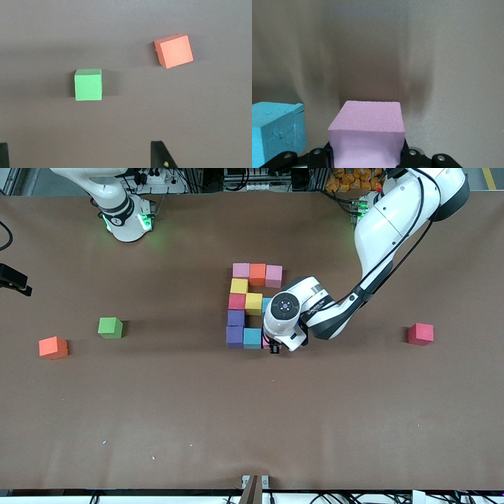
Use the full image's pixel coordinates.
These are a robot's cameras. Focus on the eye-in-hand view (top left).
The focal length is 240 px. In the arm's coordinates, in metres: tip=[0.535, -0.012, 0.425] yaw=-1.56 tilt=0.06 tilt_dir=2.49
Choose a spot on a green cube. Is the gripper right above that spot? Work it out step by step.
Green cube: pixel (88, 84)
Where the gripper would land: (97, 52)
Error right in the picture ~ -0.019 m
Error up in the picture ~ -0.063 m
Picture right, in the arm's axes = (cos(yaw), sin(yaw)) = (cos(-1.56), sin(-1.56)) = (0.011, -1.000)
Picture up, in the arm's axes = (-sin(yaw), cos(yaw)) = (1.000, 0.011)
Move = error right * picture right + error up * picture up = -0.019 * (0.011, -1.000) + (-0.063) * (1.000, 0.011) = (-0.063, 0.018) m
Target = tip + move = (0.535, -0.012) + (-0.063, 0.018) = (0.472, 0.006) m
Length of the move = sqrt((-0.063)**2 + 0.018**2) = 0.066 m
Lined up (within 0.02 m)? 0.066 >= 0.02, so no
